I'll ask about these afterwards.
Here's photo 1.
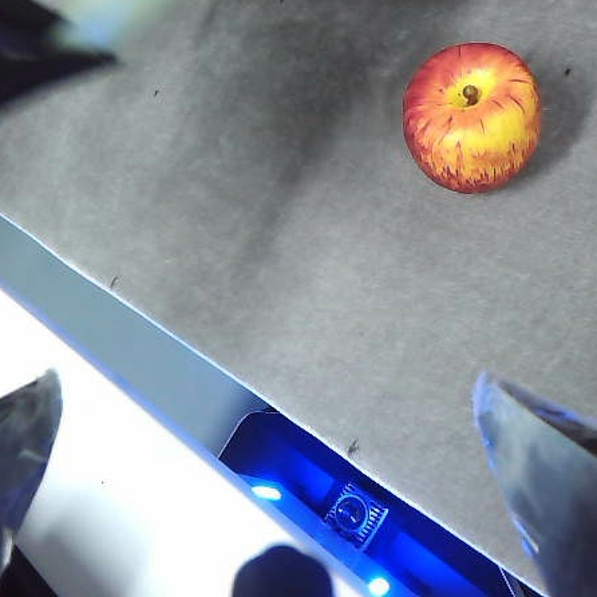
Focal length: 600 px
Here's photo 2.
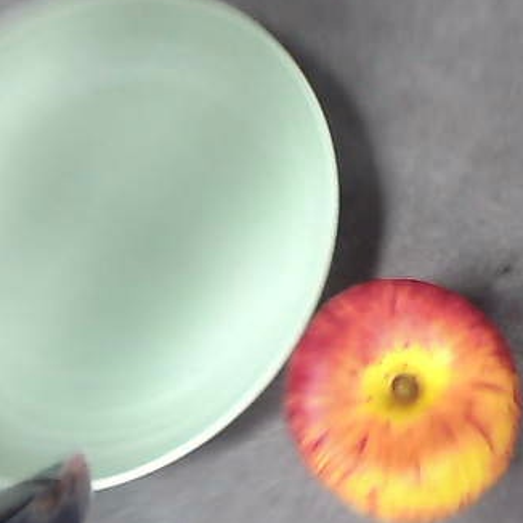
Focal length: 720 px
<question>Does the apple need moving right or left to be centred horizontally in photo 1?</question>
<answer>left</answer>
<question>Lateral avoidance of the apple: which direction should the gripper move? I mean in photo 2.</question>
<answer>left</answer>
